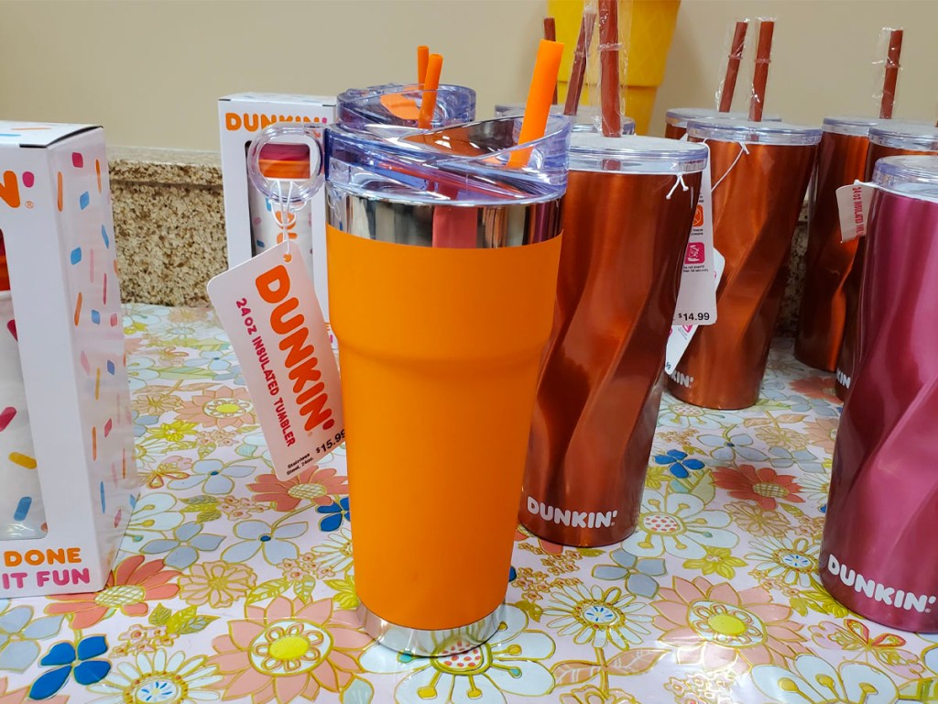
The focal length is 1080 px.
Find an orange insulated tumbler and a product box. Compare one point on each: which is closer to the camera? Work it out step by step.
Orange insulated tumbler: pixel (438, 361), depth ≈ 40.3 cm
Product box: pixel (277, 162), depth ≈ 66.0 cm
Comparison: 40.3 < 66.0
Answer: orange insulated tumbler
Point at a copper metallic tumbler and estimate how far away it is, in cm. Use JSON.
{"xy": [608, 335], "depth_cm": 50.0}
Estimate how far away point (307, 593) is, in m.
0.49
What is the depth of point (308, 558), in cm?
51.4
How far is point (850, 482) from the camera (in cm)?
48.6
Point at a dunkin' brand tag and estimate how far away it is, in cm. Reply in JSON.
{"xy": [283, 356], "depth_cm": 45.3}
